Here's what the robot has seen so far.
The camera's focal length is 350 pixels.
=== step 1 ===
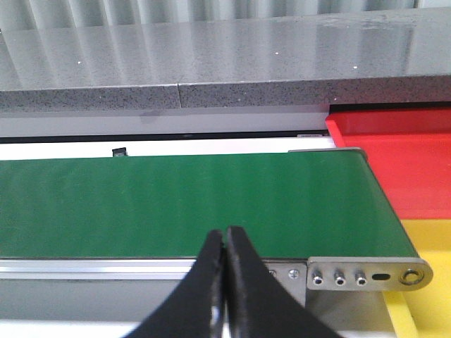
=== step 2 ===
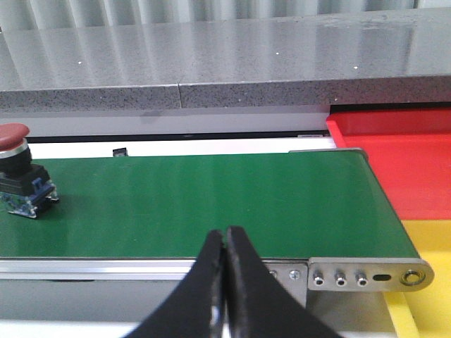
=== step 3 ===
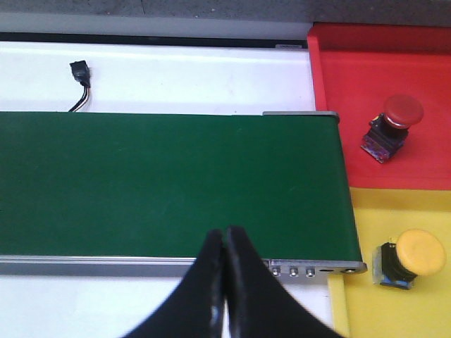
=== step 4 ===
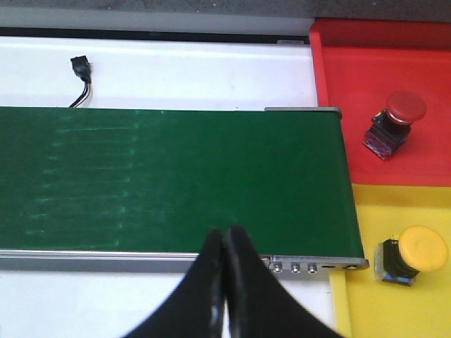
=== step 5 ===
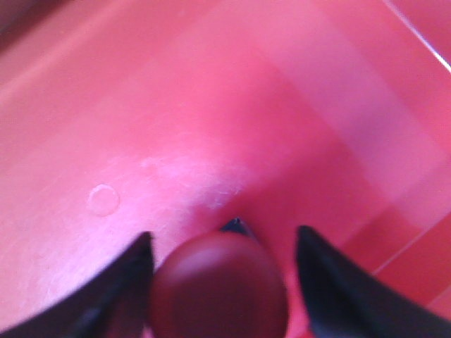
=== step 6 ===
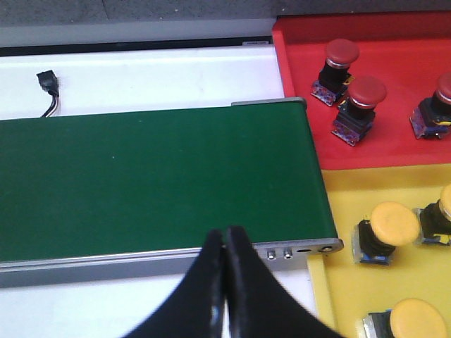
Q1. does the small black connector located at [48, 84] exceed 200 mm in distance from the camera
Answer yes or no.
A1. Yes

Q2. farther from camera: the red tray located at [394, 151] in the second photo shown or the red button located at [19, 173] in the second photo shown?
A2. The red tray

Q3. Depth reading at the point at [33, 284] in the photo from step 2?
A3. 270 mm

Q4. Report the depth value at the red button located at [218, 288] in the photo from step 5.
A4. 91 mm

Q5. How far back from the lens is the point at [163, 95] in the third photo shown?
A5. 461 mm

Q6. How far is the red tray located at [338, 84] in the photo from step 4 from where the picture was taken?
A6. 463 mm

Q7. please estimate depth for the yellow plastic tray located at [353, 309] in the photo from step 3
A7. 328 mm

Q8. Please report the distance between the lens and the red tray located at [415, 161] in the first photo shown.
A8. 457 mm

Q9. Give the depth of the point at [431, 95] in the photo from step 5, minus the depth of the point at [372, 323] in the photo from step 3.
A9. -155 mm

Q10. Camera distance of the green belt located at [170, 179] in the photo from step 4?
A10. 319 mm

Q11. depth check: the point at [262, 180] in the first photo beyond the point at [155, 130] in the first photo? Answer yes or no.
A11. No

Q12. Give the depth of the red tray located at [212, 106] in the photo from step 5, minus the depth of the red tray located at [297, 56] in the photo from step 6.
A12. -319 mm

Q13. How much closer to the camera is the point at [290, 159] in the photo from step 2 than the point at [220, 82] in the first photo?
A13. 153 mm

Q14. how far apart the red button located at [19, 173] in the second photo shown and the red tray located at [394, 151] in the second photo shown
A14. 449 mm

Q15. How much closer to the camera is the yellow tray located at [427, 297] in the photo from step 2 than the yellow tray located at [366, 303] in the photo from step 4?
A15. 48 mm

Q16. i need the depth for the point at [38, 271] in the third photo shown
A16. 327 mm

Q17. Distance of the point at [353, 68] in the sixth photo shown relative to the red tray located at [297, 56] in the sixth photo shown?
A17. 77 mm

